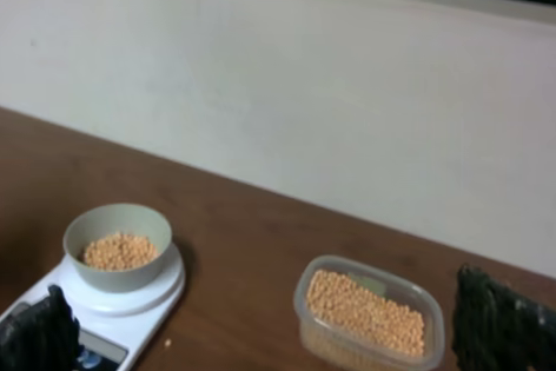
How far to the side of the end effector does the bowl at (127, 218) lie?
left by 16.3 cm
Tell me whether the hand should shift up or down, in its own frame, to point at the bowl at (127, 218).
down
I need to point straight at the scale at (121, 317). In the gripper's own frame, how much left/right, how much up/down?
left by 14.5 cm and down by 23.9 cm
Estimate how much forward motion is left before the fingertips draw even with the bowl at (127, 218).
35.2 cm
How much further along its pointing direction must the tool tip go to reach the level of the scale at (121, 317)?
24.5 cm
